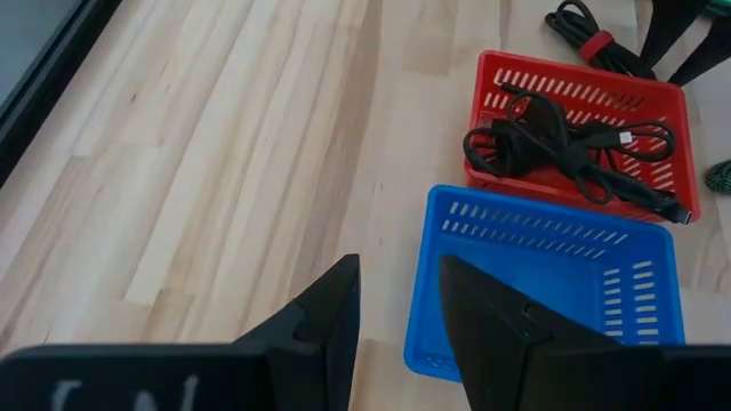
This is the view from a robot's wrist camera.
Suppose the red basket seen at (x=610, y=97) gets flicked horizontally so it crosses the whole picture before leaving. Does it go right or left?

Left.

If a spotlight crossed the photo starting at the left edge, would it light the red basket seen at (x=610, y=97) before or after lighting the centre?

After.

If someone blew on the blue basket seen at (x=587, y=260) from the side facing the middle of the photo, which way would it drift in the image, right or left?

Right.

